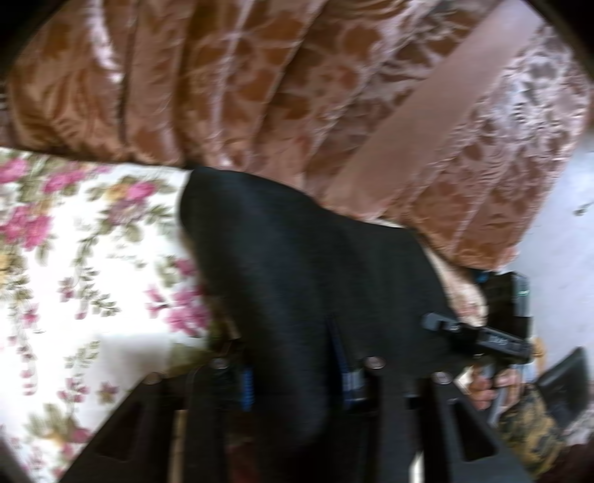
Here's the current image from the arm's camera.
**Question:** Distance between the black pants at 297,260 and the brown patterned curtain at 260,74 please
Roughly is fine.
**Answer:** 211 mm

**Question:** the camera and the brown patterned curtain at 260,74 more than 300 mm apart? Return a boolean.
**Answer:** false

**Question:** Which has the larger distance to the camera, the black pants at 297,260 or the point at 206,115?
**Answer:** the point at 206,115

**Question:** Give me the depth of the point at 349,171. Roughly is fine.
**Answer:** 345 mm

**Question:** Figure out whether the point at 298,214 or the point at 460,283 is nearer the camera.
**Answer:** the point at 298,214

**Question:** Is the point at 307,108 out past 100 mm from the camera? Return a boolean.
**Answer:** true

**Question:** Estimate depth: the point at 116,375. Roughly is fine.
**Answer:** 101 mm

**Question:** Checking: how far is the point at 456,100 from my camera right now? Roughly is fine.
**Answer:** 204 mm

